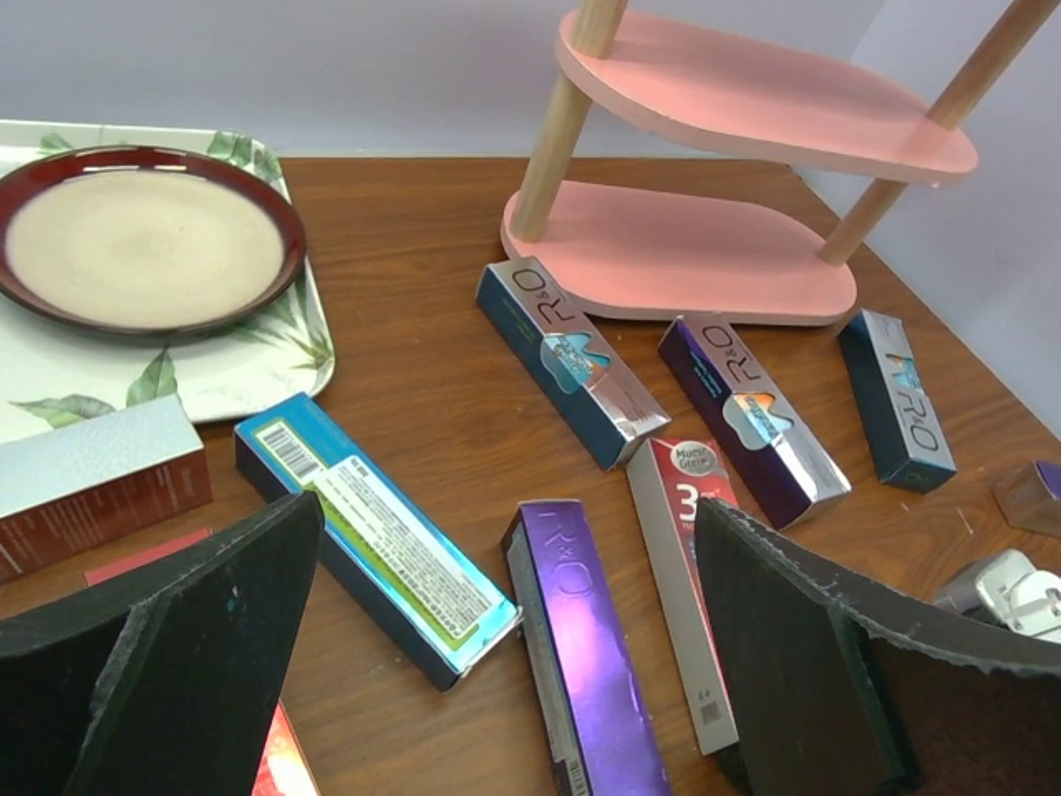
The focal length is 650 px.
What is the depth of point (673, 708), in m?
0.381
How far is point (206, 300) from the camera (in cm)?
44.4
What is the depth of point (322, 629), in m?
0.351
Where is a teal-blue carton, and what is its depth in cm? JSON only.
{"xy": [440, 609], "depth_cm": 33.6}
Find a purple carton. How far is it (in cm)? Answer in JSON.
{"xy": [602, 742], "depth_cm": 31.2}
